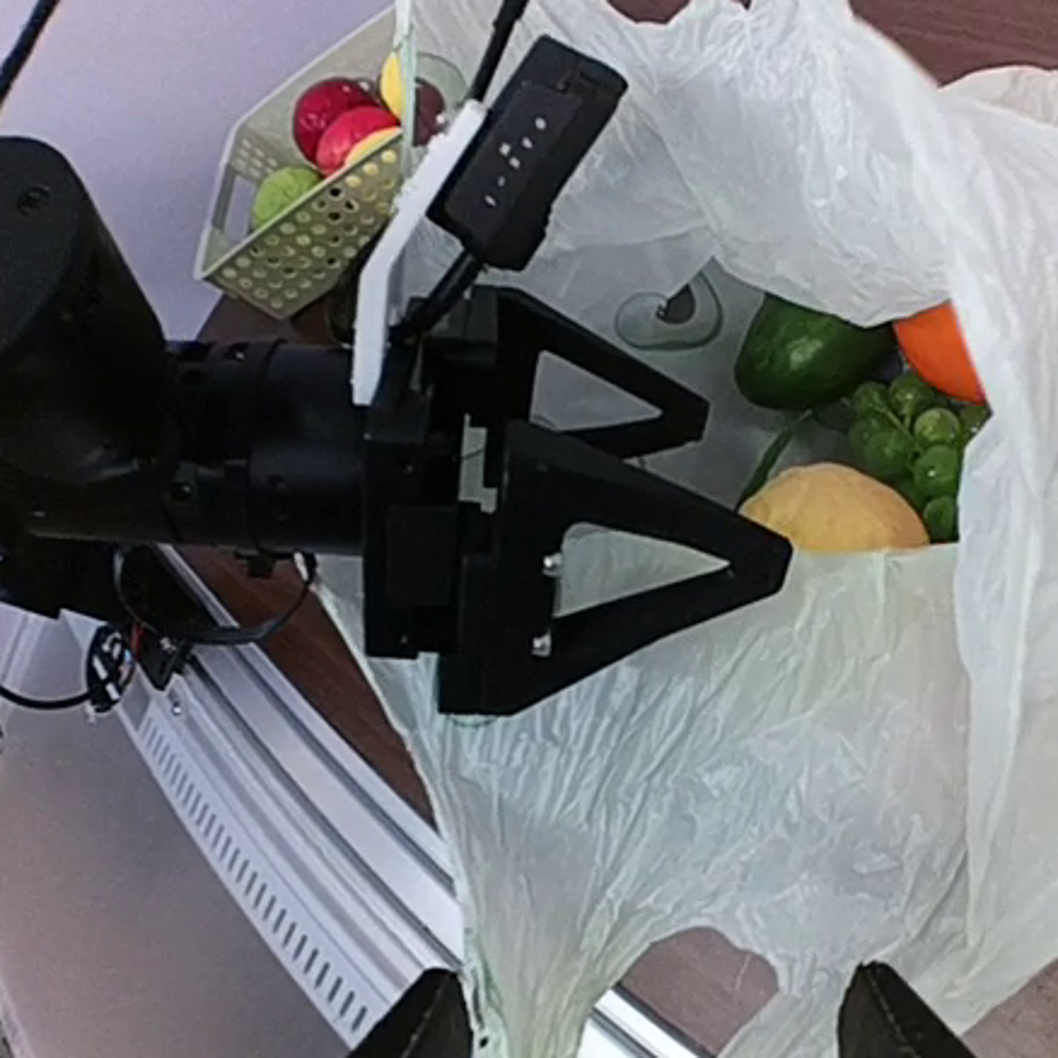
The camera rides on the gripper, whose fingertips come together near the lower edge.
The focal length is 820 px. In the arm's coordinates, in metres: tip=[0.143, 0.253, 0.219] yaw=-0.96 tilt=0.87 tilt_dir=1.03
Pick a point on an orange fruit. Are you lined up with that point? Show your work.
Orange fruit: pixel (931, 339)
Spot straight below the gripper: (908, 908)
Offset right in the picture ≈ 0.039 m
Offset up in the picture ≈ 0.195 m
Picture right, in the arm's axes = (cos(yaw), sin(yaw)) = (cos(-0.96), sin(-0.96)) = (0.574, -0.819)
Picture up, in the arm's axes = (-sin(yaw), cos(yaw)) = (0.819, 0.574)
Move = offset right × picture right + offset up × picture up = 0.039 × (0.574, -0.819) + 0.195 × (0.819, 0.574) = (0.182, 0.080) m
Goal = tip + move = (0.143, 0.253) + (0.182, 0.080) = (0.325, 0.333) m
Distance to move = √(0.182² + 0.080²) = 0.199 m
Lined up (within 0.02 m)? 0.199 ≥ 0.02, so no
